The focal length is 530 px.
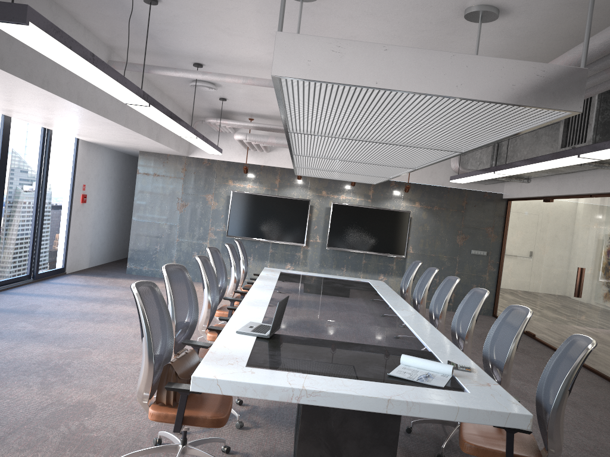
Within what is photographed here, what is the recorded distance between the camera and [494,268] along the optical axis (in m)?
10.9

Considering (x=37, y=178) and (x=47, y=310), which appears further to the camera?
(x=37, y=178)

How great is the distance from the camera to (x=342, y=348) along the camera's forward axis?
3.90 m

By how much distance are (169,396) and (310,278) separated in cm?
463

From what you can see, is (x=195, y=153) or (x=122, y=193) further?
(x=122, y=193)

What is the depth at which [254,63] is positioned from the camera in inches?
242

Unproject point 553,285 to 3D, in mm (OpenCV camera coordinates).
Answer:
(4016, 930, 8550)

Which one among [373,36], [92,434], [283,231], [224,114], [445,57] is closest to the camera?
[445,57]

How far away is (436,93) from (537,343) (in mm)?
7526

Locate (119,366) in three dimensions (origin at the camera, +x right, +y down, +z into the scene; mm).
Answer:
(-1808, 1350, 5148)

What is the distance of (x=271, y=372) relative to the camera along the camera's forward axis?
313 cm

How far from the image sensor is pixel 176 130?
232 inches

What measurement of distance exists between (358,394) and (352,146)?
2.27 meters

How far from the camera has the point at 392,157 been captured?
498 centimetres

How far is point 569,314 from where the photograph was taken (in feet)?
26.0

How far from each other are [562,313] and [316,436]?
6233 millimetres

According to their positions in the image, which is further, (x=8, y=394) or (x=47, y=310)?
(x=47, y=310)

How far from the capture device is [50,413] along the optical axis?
12.9 feet

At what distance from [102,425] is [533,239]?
8009 mm

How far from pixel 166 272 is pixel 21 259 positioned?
5.64 m

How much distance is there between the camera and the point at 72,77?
17.5 feet

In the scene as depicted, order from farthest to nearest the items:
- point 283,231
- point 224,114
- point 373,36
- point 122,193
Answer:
1. point 122,193
2. point 283,231
3. point 224,114
4. point 373,36

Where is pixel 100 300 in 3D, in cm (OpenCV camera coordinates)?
(-310, 110, 801)
